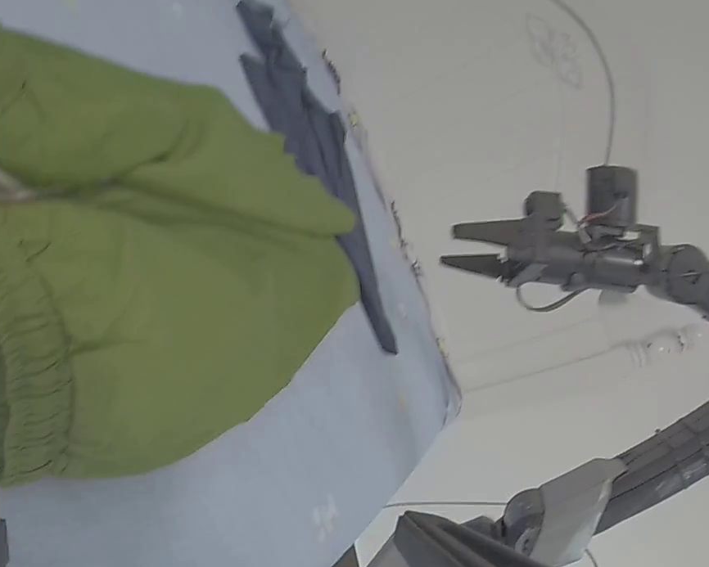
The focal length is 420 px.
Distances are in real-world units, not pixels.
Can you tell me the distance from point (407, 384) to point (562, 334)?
1.478 feet

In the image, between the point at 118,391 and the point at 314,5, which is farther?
the point at 314,5

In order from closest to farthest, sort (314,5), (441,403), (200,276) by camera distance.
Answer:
1. (200,276)
2. (441,403)
3. (314,5)

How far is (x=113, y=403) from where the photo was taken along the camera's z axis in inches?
6.33

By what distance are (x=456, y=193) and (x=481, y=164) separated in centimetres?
9.0

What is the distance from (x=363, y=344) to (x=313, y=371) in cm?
15.9

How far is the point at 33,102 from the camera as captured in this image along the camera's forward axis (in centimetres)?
14.9

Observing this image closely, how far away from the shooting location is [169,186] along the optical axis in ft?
0.82

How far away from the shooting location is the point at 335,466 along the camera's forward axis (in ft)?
1.32

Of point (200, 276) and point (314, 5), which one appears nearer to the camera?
point (200, 276)

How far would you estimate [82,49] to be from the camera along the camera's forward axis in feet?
0.92

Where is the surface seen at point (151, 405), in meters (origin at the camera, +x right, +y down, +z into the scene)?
(-0.094, 0.059, 0.181)

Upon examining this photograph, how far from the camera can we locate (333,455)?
1.341 ft

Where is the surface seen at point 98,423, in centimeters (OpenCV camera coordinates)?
(-10.8, 6.1, 15.4)

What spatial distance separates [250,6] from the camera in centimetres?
73.8

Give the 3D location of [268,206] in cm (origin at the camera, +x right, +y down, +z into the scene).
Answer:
(-7.3, -6.9, 37.3)

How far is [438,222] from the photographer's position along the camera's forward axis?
1063mm

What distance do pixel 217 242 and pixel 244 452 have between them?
15.8 centimetres

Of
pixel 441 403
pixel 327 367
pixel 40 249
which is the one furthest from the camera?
pixel 441 403

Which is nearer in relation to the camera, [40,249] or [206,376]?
[40,249]

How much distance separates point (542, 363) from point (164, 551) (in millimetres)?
926

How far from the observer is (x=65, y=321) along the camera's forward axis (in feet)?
0.47

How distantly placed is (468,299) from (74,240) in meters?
0.94
